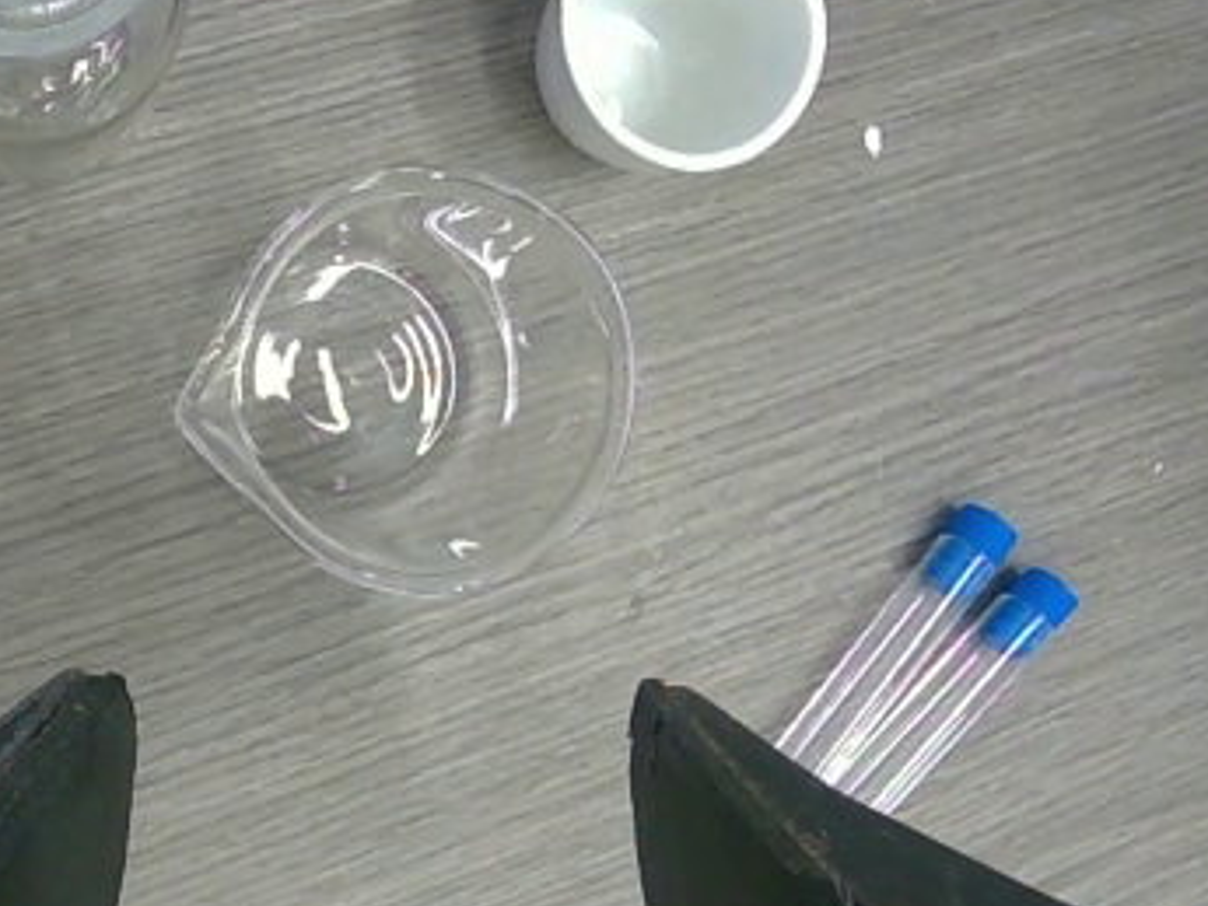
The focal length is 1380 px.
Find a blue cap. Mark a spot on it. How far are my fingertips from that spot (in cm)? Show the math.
Where the fingertips would meet: at (378, 714), depth ≈ 14.9 cm
Blue cap: at (1041, 599), depth ≈ 27.7 cm
Ahead = object depth − fingertip depth = 27.7 − 14.9 = 12.8 cm
Right of the fingertips ≈ 13.1 cm
Down from the fingertips ≈ -0.7 cm
Distance = √(ahead² + right² + down²) = √(12.8² + 13.1² + (-0.7)²) = 18.3 cm
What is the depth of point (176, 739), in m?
0.251
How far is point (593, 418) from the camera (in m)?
0.262
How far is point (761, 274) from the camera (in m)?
0.266
